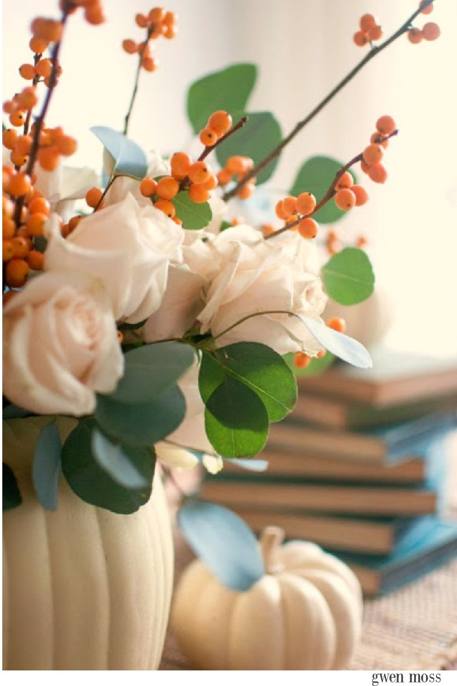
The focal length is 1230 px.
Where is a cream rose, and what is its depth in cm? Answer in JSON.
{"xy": [121, 254], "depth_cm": 47.3}
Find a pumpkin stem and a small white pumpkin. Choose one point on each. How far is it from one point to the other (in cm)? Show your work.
Pumpkin stem: pixel (271, 547), depth ≈ 73.5 cm
Small white pumpkin: pixel (270, 612), depth ≈ 68.3 cm
Offset in the image plane ≈ 2.7 cm
Depth offset = 73.5 - 68.3 = 5.2 cm
Distance = sqrt(offset in the image plane^2 + depth offset^2) = sqrt(2.7^2 + 5.2^2) = 5.9 cm
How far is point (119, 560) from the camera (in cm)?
53.7
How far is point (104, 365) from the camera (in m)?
0.473
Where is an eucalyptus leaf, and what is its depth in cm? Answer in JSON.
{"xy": [98, 477], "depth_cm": 52.3}
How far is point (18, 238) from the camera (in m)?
0.496
